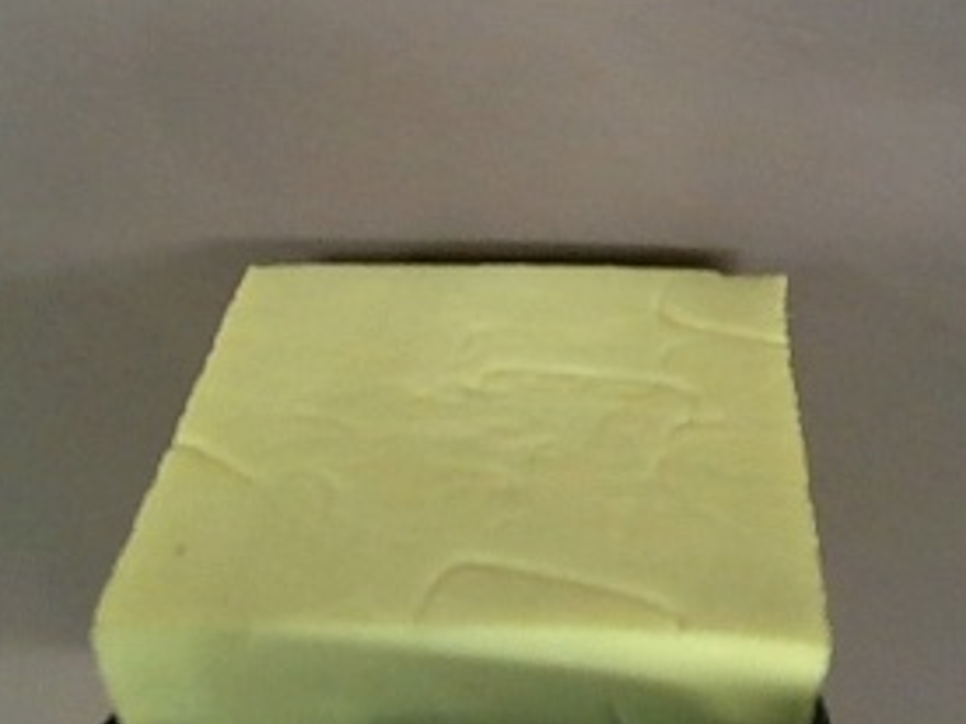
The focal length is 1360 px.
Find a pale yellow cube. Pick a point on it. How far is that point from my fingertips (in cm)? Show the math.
Where the fingertips would meet: pixel (489, 720), depth ≈ 16.4 cm
Pale yellow cube: pixel (467, 620), depth ≈ 11.4 cm
Ahead = object depth − fingertip depth = 11.4 − 16.4 = -5.0 cm
Right of the fingertips ≈ 0.1 cm
Down from the fingertips ≈ -2.7 cm
Straight-line distance = √(ahead² + right² + down²) = √((-5.0)² + 0.1² + (-2.7)²) = 5.7 cm
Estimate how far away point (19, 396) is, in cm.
18.4
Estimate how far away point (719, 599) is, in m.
0.117
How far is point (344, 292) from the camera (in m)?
0.155
